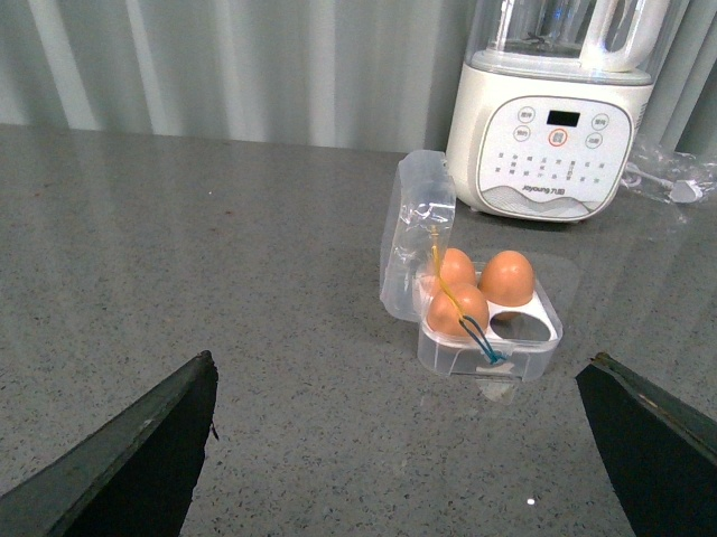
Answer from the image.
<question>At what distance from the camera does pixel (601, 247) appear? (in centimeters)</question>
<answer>50.4 centimeters</answer>
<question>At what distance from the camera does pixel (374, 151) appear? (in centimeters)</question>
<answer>75.8 centimeters</answer>
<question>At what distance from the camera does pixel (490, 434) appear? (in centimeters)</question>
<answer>27.5 centimeters</answer>
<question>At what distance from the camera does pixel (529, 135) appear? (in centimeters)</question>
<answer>47.3 centimeters</answer>
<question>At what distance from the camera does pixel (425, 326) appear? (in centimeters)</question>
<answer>31.4 centimeters</answer>
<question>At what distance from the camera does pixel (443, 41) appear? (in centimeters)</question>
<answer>67.3 centimeters</answer>
